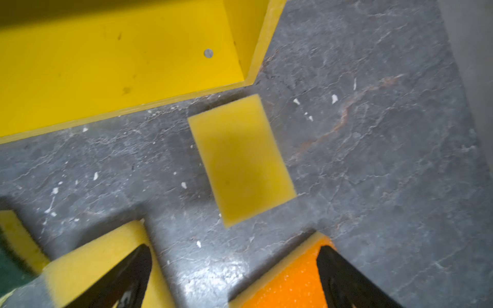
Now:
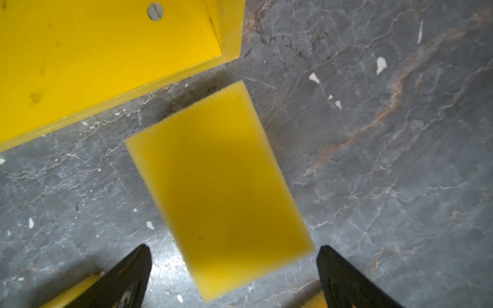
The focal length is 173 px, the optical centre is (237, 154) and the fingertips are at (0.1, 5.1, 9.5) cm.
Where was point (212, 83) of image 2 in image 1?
[235, 97]
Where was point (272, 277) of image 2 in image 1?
[267, 231]
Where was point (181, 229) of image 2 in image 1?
[216, 174]
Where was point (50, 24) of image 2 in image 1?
[145, 51]
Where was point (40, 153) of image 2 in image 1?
[114, 127]
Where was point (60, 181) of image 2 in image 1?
[124, 148]
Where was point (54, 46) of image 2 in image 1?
[145, 62]
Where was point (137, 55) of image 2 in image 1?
[194, 74]
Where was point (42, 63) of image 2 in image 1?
[134, 71]
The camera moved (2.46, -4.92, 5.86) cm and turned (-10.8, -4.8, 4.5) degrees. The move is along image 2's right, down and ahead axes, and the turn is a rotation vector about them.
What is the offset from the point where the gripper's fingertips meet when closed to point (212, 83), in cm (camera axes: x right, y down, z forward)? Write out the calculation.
In image 1: (235, 97)
Lens distortion: small
With the camera's turn undone = (235, 97) rotated by (10.8, 4.8, -4.5) degrees = (244, 58)
Shift in x = 244 - 212 = 32 px
Pixels from centre = 244 - 237 = 7 px
Depth = (focal length * move right - pixels from centre * move ahead) / shift = (173 * 2.46 - 7 * 5.86) / 32 = (425.58 - 41.02) / 32 = 384.56 / 32 = 12.0 cm
Right of the camera ≈ -1.7 cm
Down from the camera ≈ -4.6 cm
From the fingertips = (right, down, depth) - fingertips = (-1.7, -4.6, 12.0) - (0.1, 5.1, 9.5) = (-1.8, -9.7, 2.5) cm
Between the fingers? no
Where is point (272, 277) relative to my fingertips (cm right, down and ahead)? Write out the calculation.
In image 1: (267, 231)
Lens distortion: small
With the camera's turn undone = (267, 231) rotated by (10.8, 4.8, -4.5) degrees = (284, 193)
Shift in y = 193 - 277 = -84 px
Pixels from centre = 193 - 154 = 39 px
Depth = (focal length * move down - pixels from centre * move ahead) / shift = (173 * (-4.92) - 39 * 5.86) / (-84) = (-851.16 - 228.54) / (-84) = -1079.7 / (-84) = 12.9 cm
Right of the camera ≈ 2.6 cm
Down from the camera ≈ 8.6 cm
From the fingertips = (right, down, depth) - fingertips = (2.6, 8.6, 12.9) - (0.1, 5.1, 9.5) = (2.5, 3.5, 3.4) cm
Between the fingers? no
